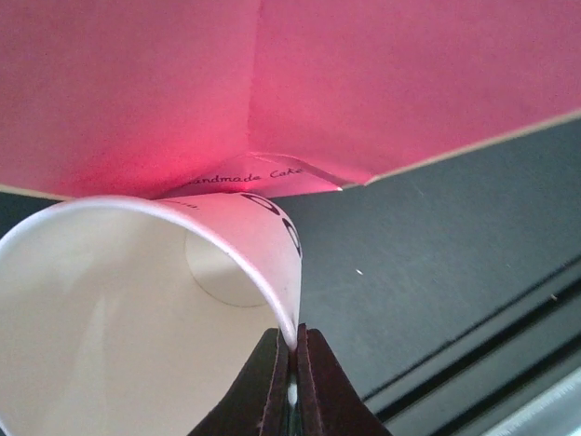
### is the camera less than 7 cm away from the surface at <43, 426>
No

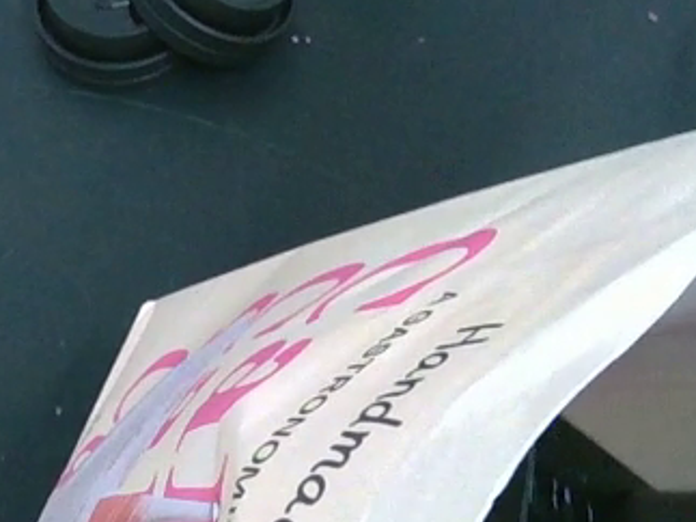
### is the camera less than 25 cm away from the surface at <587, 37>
No

